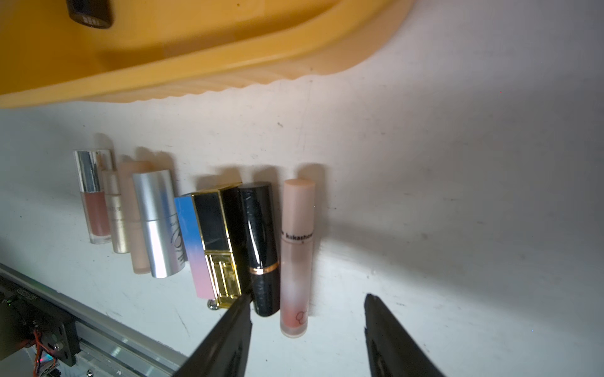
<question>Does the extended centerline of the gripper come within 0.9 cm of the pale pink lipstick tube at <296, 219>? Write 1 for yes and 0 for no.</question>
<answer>0</answer>
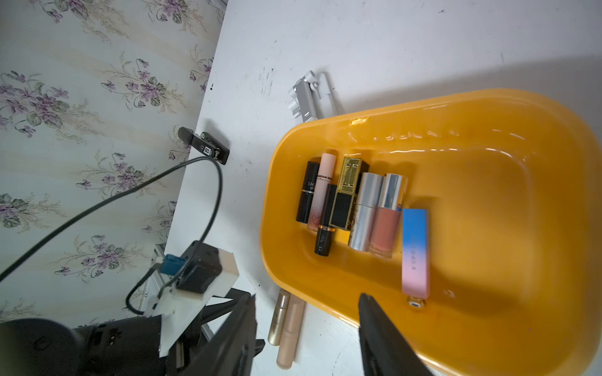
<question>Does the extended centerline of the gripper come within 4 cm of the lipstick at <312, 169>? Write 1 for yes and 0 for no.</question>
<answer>1</answer>
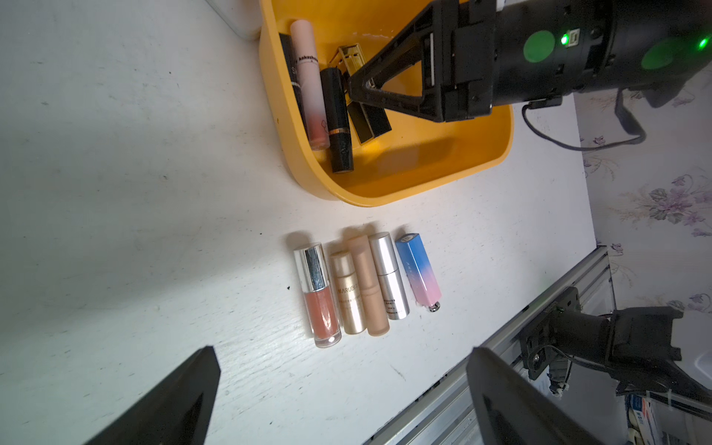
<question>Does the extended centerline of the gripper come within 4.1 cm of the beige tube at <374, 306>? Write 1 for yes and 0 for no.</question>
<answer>0</answer>
